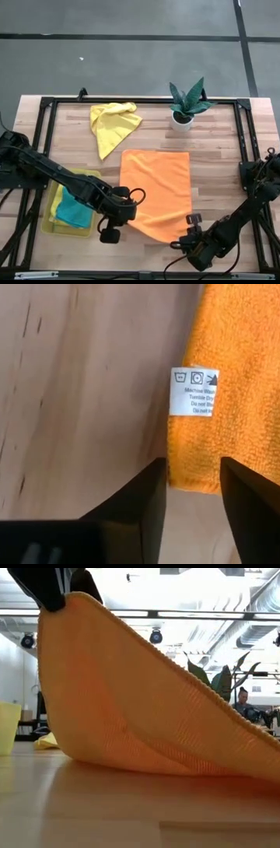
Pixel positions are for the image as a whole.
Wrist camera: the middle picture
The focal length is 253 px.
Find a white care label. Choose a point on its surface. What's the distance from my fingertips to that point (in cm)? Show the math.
Where the fingertips would meet: pixel (196, 468), depth: about 10.9 cm
White care label: pixel (194, 392), depth: about 10.2 cm
Ahead = object depth - fingertip depth = 10.2 - 10.9 = -0.7 cm
Right of the fingertips: about -0.1 cm
Down from the fingertips: about -3.2 cm
Straight-line distance = sqrt(ahead^2 + right^2 + down^2) = sqrt((-0.7)^2 + (-0.1)^2 + (-3.2)^2) = 3.3 cm
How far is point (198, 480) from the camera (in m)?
0.10
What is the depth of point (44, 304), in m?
0.11
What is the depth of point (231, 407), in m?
0.11
